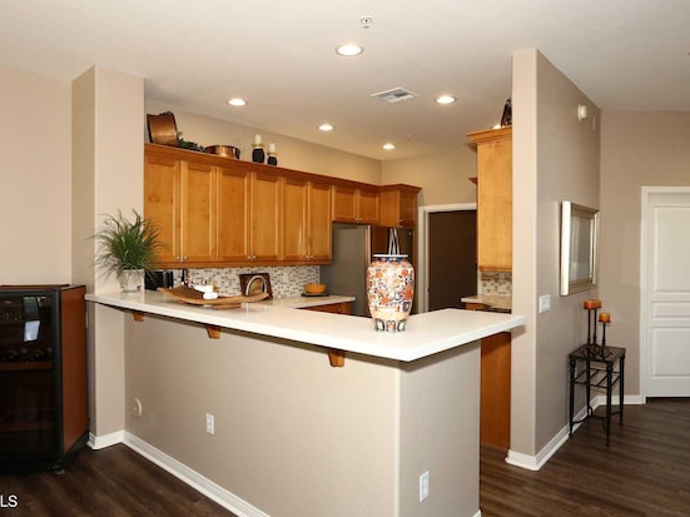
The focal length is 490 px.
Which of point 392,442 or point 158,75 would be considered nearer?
point 392,442

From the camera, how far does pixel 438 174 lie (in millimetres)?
6319

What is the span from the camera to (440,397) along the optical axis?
2215 mm

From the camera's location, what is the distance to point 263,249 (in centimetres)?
478

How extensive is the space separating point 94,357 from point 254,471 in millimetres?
1640

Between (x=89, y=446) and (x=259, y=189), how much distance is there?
2.59m

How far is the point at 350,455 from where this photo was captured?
2.13m

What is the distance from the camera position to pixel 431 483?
7.17 feet

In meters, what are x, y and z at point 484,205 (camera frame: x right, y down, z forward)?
(1.04, -0.40, 3.74)

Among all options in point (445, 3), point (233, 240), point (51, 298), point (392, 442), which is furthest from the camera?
point (233, 240)

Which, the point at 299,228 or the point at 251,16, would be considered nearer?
the point at 251,16

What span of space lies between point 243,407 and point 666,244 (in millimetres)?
4287

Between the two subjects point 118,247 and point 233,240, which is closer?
point 118,247

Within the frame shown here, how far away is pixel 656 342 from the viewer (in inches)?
188

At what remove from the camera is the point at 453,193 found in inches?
244

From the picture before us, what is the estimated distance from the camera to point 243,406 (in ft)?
8.58

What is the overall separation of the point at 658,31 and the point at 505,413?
2.59 meters

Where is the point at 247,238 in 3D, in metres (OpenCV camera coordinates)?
(-0.92, -0.19, 4.61)

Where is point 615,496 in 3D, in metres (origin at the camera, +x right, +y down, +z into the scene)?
(1.55, 1.36, 2.88)

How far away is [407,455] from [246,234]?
9.92ft

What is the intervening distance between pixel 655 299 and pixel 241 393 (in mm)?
4125

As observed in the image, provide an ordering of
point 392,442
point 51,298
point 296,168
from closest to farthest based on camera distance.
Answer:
point 392,442 < point 51,298 < point 296,168

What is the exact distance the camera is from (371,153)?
6.42 metres
